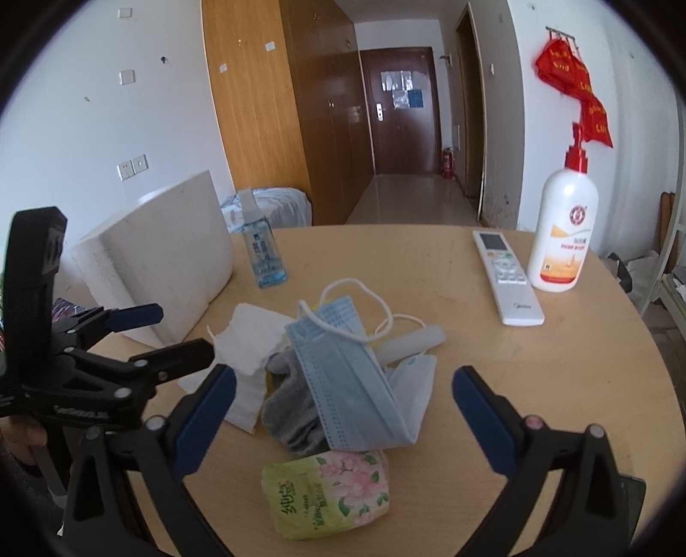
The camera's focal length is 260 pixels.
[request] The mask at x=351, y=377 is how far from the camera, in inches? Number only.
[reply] 4.9
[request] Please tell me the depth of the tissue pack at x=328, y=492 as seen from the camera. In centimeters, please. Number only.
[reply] 11.1
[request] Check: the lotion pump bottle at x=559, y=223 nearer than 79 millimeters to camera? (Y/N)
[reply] N
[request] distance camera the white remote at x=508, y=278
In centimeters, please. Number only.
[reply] 24.6
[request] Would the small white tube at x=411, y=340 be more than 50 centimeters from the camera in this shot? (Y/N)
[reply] N
